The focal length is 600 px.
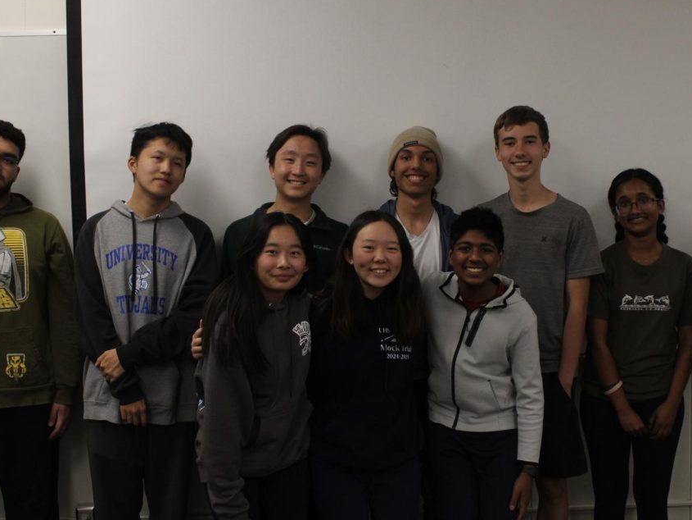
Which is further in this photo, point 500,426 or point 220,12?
point 220,12

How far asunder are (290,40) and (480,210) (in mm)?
1032

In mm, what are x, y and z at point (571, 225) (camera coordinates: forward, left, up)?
(2011, -772, 119)

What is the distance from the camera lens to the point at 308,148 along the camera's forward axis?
2130mm

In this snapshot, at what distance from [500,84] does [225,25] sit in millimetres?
1070

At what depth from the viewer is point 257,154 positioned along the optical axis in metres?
2.33

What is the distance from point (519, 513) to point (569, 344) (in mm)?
582

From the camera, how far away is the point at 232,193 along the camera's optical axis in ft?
7.70

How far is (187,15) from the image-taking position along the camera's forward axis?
2.30m

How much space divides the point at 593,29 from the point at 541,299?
110 cm

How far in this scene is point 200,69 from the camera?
2311 millimetres

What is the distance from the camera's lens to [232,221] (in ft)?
7.71

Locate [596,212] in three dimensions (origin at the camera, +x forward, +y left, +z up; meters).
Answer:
(2.31, -0.99, 0.19)

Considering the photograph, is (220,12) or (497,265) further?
(220,12)

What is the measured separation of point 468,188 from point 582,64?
648 mm

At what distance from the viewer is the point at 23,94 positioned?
237 centimetres

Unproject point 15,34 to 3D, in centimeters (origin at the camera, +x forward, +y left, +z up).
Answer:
(237, 125, 85)

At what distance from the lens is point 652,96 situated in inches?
90.0

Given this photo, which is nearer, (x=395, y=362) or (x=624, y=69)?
(x=395, y=362)

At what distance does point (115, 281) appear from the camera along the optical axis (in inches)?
80.0

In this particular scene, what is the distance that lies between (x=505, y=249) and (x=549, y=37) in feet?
2.91
